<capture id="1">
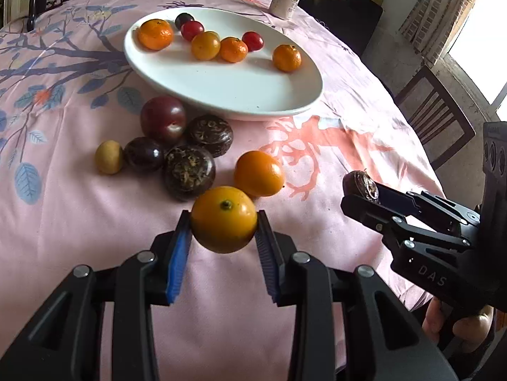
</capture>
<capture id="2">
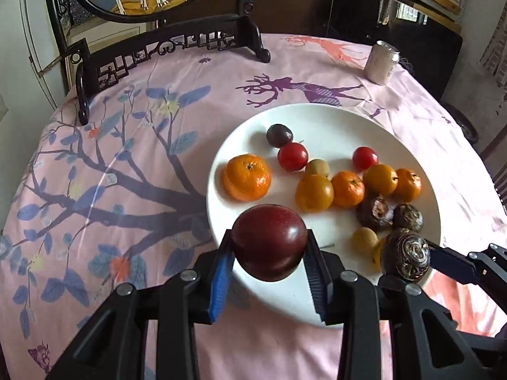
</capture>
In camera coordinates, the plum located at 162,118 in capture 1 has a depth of 161 millimeters.
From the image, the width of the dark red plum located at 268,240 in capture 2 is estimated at 36 millimeters.
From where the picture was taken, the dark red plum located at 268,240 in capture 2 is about 94 millimeters away.
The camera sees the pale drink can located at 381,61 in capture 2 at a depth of 365 millimeters.
